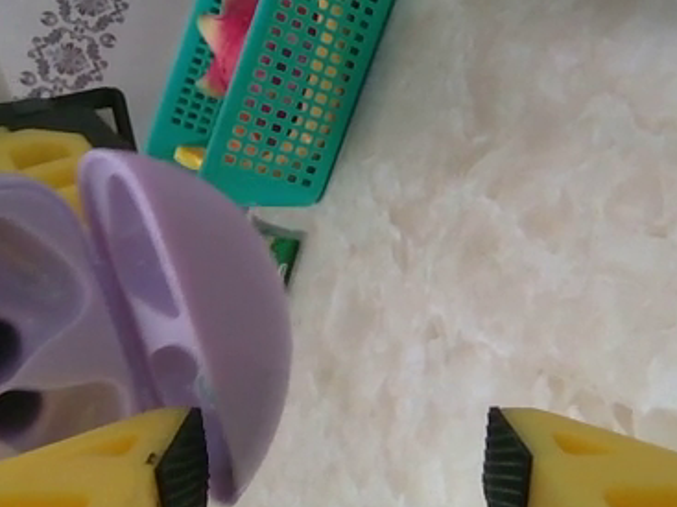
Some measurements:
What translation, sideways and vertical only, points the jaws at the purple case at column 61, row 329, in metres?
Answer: 0.037 left, 0.013 up
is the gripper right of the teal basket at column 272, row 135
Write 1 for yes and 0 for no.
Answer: 1
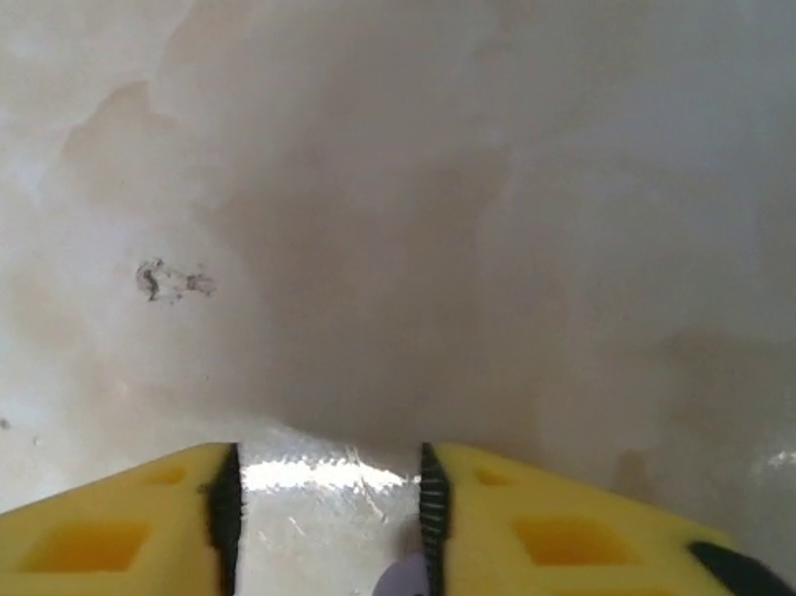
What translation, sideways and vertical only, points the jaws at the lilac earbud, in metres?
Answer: 0.010 right, 0.017 down
